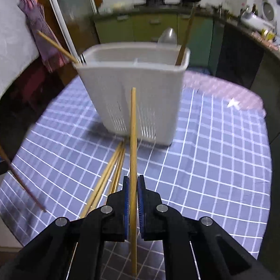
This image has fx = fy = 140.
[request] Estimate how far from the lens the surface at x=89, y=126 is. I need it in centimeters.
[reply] 31.1 cm
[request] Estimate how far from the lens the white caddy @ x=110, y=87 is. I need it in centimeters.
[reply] 17.8 cm
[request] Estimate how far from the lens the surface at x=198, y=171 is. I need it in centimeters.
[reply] 23.0 cm
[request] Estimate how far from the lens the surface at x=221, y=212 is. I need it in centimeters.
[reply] 18.7 cm
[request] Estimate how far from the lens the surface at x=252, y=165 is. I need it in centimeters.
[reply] 22.1 cm
